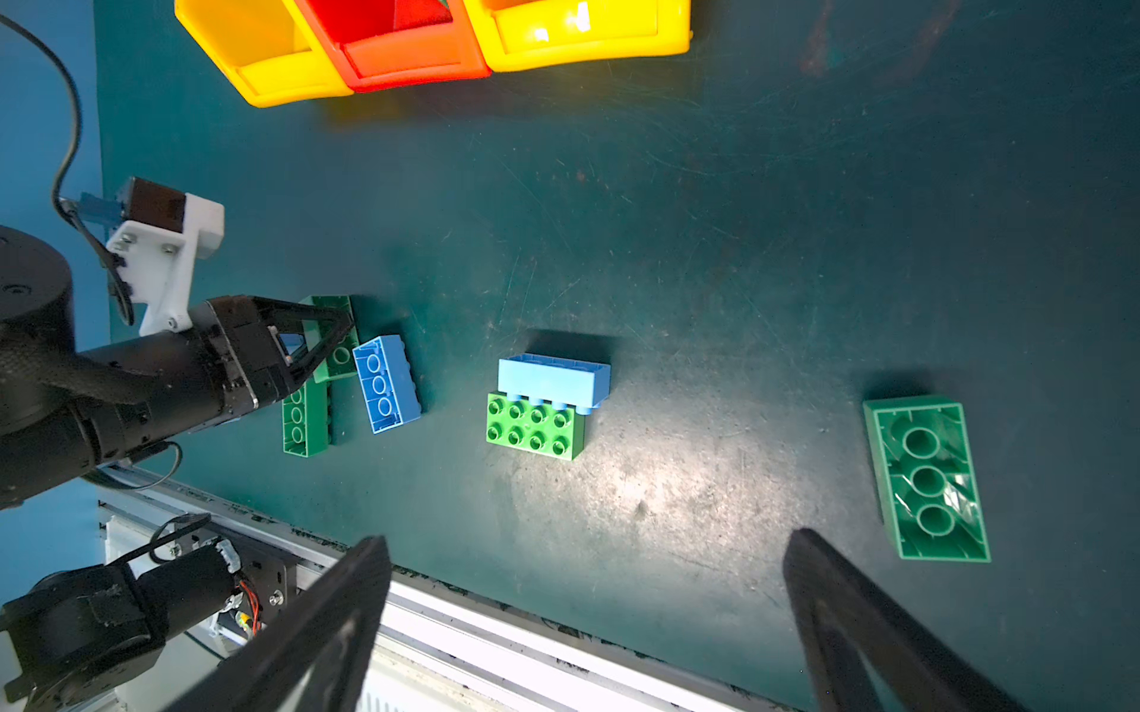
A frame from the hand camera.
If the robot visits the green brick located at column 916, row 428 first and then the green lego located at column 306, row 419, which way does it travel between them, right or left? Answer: left
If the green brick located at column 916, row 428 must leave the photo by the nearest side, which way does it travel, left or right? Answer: right
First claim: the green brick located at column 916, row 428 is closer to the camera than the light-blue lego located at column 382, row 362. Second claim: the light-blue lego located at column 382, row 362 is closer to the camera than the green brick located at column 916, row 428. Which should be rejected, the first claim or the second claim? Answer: the second claim
